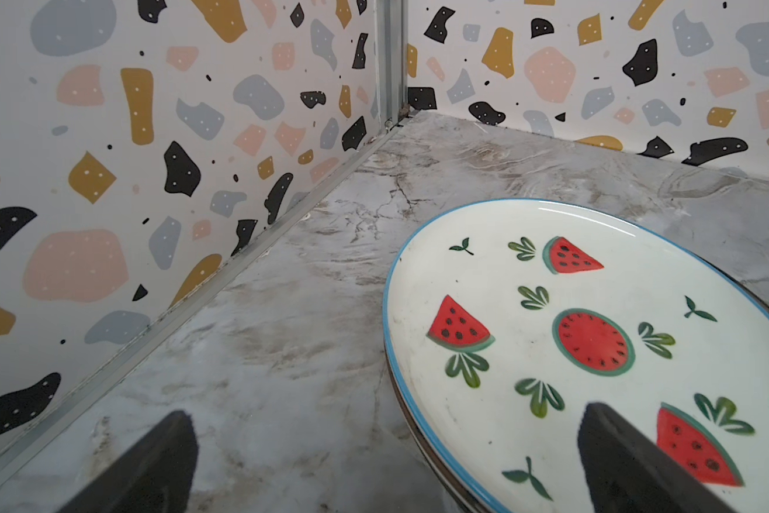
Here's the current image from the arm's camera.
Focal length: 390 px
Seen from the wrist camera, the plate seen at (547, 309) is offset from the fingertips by 8.9 centimetres right.
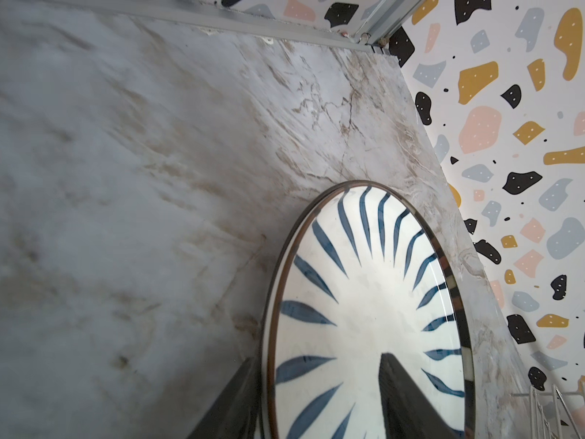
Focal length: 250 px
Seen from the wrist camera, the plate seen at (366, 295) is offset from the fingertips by 3.2 centimetres right.
